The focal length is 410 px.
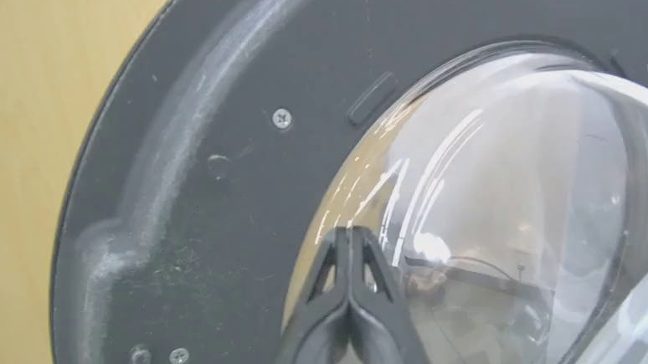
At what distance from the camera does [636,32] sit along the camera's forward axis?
241 mm

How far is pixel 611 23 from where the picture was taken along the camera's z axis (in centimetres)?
22.5

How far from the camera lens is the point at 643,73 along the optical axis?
25.3 centimetres

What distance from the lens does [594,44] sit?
0.220m

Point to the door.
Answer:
(202,175)
